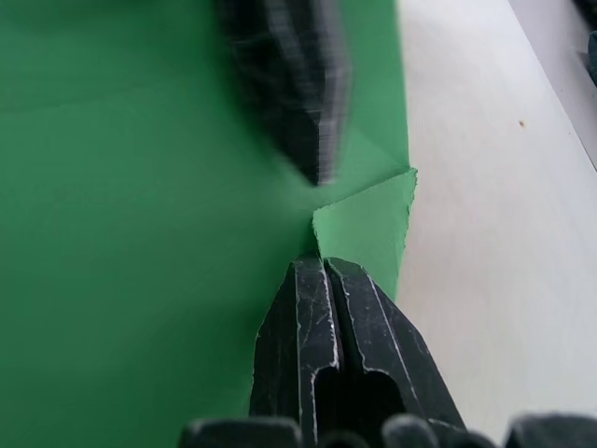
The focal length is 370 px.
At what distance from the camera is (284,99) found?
0.329 ft

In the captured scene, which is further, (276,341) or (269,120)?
(269,120)

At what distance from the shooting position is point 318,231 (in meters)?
0.106

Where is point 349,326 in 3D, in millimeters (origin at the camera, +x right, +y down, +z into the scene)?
(9, 19, 65)

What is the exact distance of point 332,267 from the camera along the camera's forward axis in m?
0.082

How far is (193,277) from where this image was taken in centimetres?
9.1

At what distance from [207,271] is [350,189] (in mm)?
56

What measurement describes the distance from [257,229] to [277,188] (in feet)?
0.049

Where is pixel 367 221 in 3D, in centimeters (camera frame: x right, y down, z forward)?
(2.2, 0.0, 11.4)

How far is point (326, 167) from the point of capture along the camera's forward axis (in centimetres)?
10.0

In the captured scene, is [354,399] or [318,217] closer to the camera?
[354,399]

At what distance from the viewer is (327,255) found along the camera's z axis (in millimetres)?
104

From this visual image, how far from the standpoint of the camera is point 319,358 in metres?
0.058

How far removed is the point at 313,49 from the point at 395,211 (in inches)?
2.33

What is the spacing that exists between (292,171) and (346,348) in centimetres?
6.8

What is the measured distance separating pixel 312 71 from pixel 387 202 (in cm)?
5.1

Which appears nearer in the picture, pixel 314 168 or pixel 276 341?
pixel 276 341

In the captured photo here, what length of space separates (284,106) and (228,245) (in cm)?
4.1

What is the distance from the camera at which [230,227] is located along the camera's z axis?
0.101m

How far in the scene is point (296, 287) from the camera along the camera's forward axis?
2.88 inches

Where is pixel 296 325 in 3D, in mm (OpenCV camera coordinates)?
(0, 18, 65)
